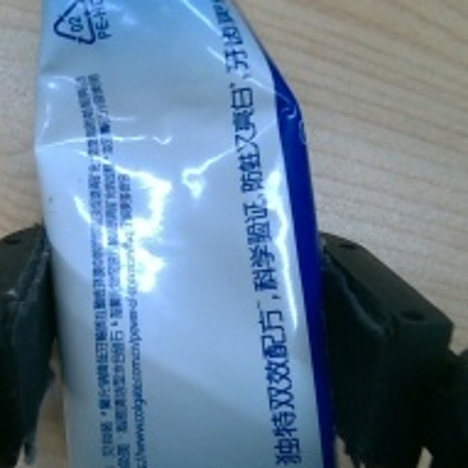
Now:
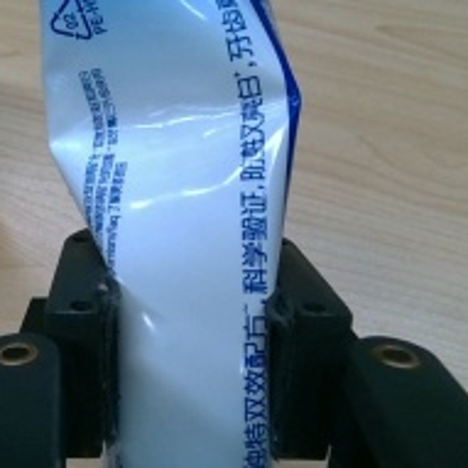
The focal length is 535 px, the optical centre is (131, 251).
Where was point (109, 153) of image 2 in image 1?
moved
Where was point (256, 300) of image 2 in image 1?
moved
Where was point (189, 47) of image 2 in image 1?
moved
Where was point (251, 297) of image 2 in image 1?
moved
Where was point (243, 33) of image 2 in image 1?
moved
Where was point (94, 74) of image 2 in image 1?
moved
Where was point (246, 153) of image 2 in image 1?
moved
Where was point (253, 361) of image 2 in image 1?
moved
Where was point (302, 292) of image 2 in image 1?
on the gripper
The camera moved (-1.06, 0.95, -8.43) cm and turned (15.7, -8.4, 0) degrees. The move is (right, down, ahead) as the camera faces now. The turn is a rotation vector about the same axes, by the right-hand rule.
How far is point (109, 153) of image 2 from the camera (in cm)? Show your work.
In image 1: it moved, so can't triangulate
Depth by eye ≈ 7.8 cm
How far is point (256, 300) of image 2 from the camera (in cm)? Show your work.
In image 1: it moved, so can't triangulate
Depth by eye ≈ 7.7 cm
